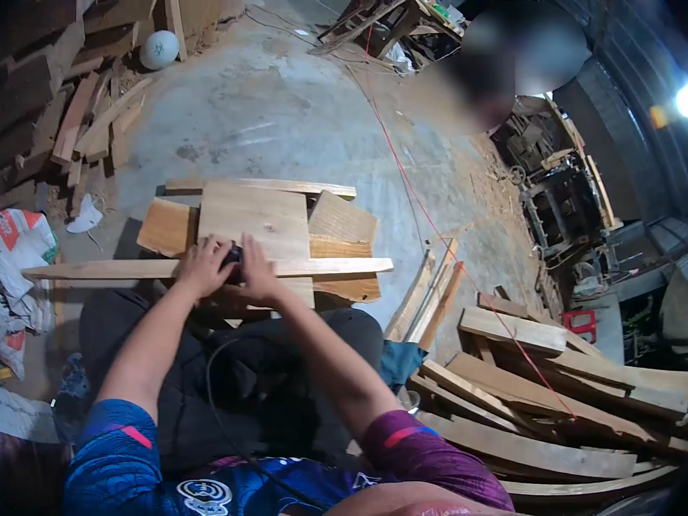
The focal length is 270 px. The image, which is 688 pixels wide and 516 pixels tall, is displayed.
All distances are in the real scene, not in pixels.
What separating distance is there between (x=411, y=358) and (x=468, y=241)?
882mm

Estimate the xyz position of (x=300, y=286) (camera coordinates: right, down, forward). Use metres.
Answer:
(-0.106, 0.070, 0.645)

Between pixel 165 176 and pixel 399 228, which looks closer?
pixel 165 176

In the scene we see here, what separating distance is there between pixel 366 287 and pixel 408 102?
1.461m

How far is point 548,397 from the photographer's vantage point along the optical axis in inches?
27.66

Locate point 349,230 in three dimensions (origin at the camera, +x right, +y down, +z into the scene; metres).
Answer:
(0.017, -0.086, 0.836)

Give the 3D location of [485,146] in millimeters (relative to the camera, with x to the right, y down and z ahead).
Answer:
(1373, -1076, 2130)

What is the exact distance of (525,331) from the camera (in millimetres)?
938

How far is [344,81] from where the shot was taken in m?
1.270

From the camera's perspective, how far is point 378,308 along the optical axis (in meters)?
0.922

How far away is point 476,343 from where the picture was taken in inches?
44.67

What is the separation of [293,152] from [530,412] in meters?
1.365

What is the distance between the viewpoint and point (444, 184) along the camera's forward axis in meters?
1.418

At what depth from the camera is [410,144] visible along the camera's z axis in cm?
136.4

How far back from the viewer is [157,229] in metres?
0.505

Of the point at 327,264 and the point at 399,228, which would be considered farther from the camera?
the point at 399,228

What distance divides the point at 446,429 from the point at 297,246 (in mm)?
777

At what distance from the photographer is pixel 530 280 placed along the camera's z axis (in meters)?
1.867

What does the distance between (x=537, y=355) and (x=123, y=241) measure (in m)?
1.534

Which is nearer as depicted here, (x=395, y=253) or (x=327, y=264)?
(x=327, y=264)

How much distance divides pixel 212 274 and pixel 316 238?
0.335 meters
